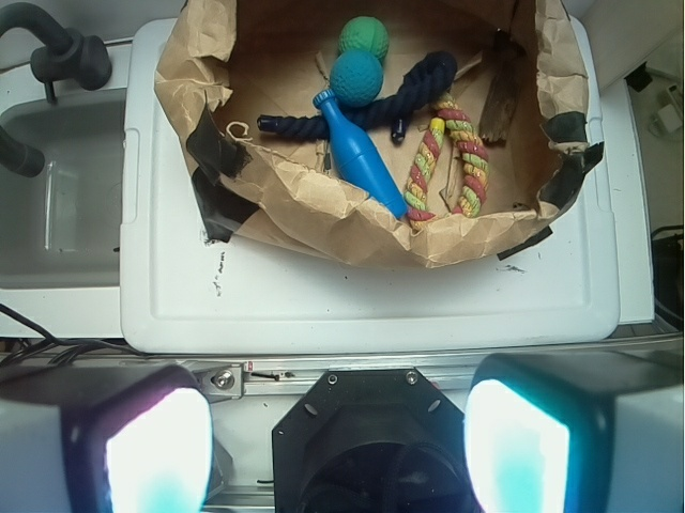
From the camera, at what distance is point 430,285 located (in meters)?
0.29

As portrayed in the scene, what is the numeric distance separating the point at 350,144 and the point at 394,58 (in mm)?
92

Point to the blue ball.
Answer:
[356, 78]

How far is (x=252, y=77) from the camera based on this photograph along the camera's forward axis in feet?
0.96

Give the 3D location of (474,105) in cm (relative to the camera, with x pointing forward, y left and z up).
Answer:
(27.9, -12.1, 12.7)

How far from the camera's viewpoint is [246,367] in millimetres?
295

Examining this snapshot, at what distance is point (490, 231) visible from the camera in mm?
194

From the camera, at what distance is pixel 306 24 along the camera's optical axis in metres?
0.29

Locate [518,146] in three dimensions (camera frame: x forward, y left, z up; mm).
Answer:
(265, -149, 89)

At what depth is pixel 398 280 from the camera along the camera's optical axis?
0.961 ft

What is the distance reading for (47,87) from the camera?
1.087 ft

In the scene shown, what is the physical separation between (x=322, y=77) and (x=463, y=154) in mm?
134

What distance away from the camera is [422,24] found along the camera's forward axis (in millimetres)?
277

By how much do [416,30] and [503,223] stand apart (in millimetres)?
190

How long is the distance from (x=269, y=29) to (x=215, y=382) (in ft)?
0.99
